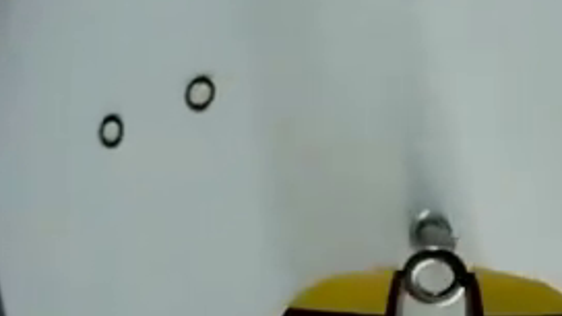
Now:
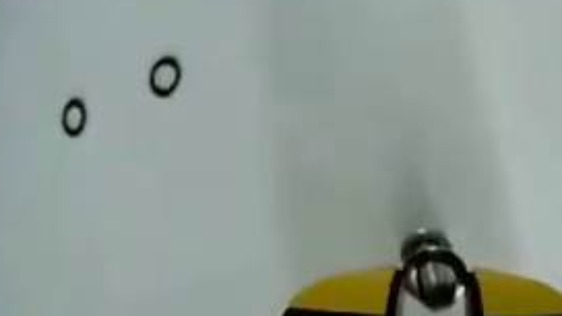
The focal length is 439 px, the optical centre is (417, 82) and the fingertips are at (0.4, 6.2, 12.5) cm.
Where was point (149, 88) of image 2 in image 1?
[185, 103]
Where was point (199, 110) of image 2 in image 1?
[221, 126]
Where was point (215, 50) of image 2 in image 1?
[234, 72]
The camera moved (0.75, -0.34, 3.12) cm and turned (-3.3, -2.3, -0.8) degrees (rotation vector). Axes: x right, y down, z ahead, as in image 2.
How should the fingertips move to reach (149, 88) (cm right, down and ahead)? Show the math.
In image 1: (185, 103)
Lens distortion: too large to triangulate
Estimated depth ≈ 17.2 cm
Right of the camera ≈ -12.1 cm
Down from the camera ≈ 0.3 cm
From the fingertips = (right, down, depth) - fingertips = (-12.1, 0.3, 17.2) - (0.4, 6.2, 12.5) = (-12.5, -5.9, 4.7) cm
Would closing now pinch that exact spot? no
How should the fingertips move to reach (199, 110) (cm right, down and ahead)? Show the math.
In image 1: (221, 126)
Lens distortion: too large to triangulate
Estimated depth ≈ 17.0 cm
Right of the camera ≈ -9.2 cm
Down from the camera ≈ 1.2 cm
From the fingertips = (right, down, depth) - fingertips = (-9.2, 1.2, 17.0) - (0.4, 6.2, 12.5) = (-9.6, -5.0, 4.5) cm
Would closing now pinch that exact spot? no
